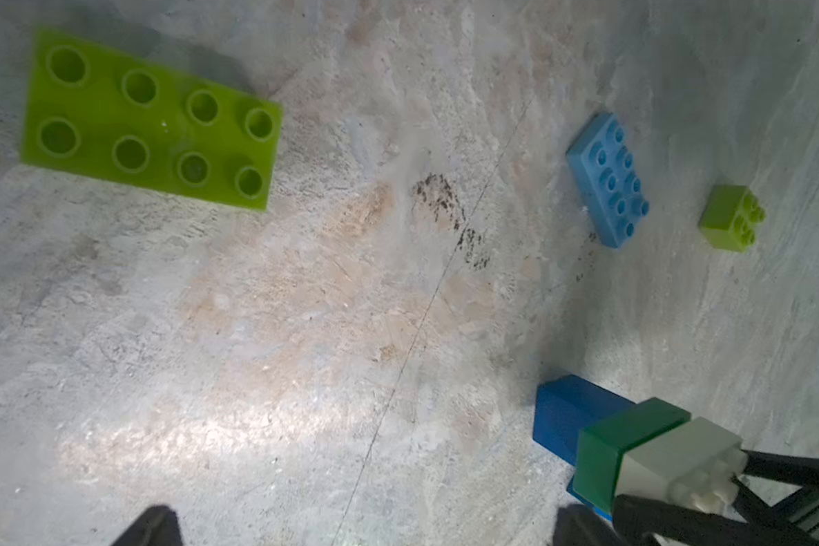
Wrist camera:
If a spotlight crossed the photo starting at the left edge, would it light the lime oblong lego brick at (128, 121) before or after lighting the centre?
Before

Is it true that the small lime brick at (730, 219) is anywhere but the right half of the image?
No

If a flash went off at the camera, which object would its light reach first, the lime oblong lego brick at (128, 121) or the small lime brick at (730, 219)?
The lime oblong lego brick

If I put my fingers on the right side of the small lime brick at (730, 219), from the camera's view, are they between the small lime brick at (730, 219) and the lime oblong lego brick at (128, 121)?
No

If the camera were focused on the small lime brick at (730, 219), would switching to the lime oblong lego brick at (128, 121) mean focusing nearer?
Yes

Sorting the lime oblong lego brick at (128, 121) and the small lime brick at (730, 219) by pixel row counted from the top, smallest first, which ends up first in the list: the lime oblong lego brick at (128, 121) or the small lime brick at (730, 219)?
The lime oblong lego brick

